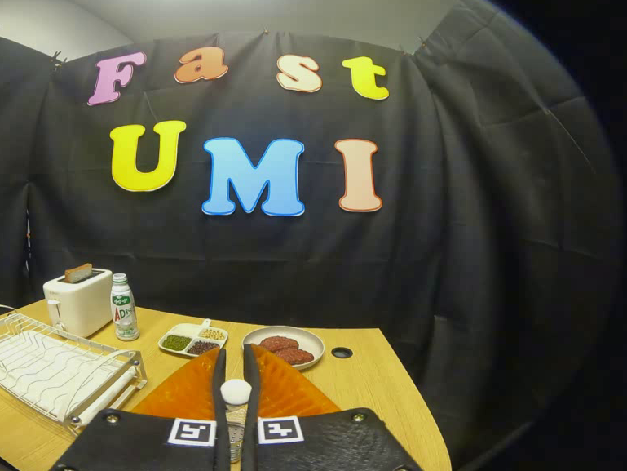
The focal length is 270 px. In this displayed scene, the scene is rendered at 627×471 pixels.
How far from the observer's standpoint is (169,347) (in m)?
0.501

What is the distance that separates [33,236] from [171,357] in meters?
0.887

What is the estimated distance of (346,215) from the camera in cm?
91.2

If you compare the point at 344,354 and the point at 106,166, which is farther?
the point at 106,166

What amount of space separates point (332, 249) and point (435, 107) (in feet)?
2.614

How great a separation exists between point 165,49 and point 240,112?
1.732ft

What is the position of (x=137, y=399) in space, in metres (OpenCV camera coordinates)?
(-0.283, 0.340, 0.307)

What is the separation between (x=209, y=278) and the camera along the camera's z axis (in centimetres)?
84.1

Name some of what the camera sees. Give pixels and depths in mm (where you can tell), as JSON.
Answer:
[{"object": "light wooden table", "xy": [369, 384], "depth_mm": 475}, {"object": "orange ribbed plate", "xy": [191, 396]}, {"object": "white wire dish rack", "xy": [44, 363]}, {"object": "white-ended spoon", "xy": [236, 393]}]

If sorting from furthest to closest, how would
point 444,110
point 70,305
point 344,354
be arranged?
point 444,110 > point 344,354 > point 70,305

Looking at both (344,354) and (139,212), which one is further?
(139,212)

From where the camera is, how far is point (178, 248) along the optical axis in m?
0.812

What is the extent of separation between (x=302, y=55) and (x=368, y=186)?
2.151 ft

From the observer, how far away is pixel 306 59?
85.0cm

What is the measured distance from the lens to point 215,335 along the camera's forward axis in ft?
1.989

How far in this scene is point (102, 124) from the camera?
697mm

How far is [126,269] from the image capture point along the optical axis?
2.542ft

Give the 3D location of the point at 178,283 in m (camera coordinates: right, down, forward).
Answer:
(-0.455, 0.192, 0.820)
